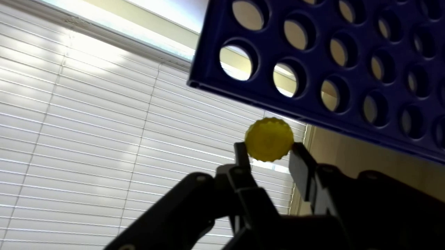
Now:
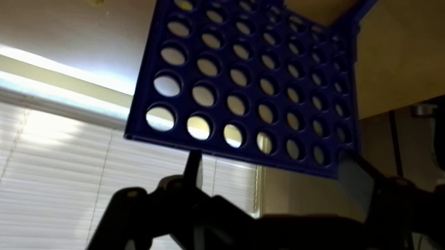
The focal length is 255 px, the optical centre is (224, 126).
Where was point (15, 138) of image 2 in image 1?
[61, 62]
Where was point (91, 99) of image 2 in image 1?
[138, 26]
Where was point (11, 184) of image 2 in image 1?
[60, 110]
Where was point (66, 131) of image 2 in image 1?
[111, 59]
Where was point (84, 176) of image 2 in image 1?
[130, 111]
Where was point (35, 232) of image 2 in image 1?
[84, 160]
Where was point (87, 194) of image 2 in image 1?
[132, 129]
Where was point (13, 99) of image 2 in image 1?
[57, 17]
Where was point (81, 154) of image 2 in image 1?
[126, 86]
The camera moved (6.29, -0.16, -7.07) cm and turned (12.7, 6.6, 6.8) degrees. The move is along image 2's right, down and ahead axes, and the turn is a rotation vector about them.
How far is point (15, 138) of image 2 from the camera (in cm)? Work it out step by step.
In image 1: (61, 62)
Lens distortion: small
With the camera's turn undone = (61, 62) rotated by (-12.7, -6.6, -6.8) degrees = (17, 139)
Shift in x = 17 - 15 = 2 px, too small to triangulate
Depth ≈ 58.8 cm
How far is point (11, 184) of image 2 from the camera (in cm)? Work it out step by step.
In image 1: (60, 110)
Lens distortion: small
With the camera's turn undone = (60, 110) rotated by (-12.7, -6.6, -6.8) degrees = (14, 192)
Shift in y = 192 - 184 = 8 px, too small to triangulate
Depth ≈ 56.2 cm
